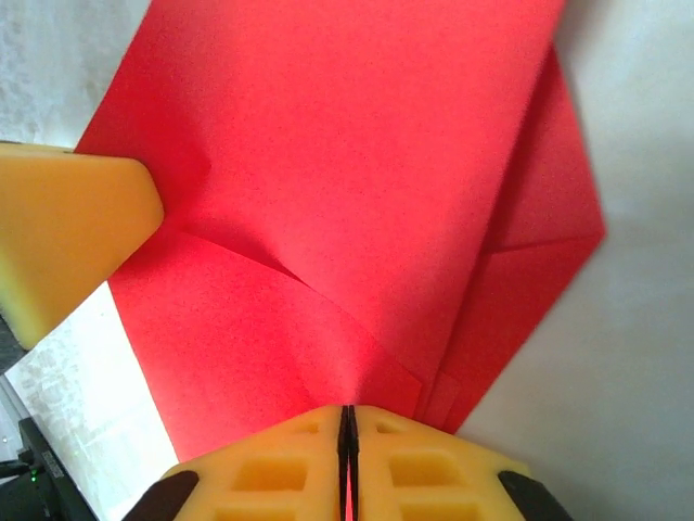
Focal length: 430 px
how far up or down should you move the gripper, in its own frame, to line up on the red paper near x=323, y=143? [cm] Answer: It's 5.8 cm up in the gripper's frame.
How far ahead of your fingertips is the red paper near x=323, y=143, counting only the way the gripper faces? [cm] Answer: The red paper near x=323, y=143: 1.4 cm.
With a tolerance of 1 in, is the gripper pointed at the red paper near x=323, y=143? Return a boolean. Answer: False
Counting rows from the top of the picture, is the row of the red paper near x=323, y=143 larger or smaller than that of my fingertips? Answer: The row number is smaller for the red paper near x=323, y=143.
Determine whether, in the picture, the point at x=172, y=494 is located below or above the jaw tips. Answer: The point at x=172, y=494 appears below the jaw tips in the picture.
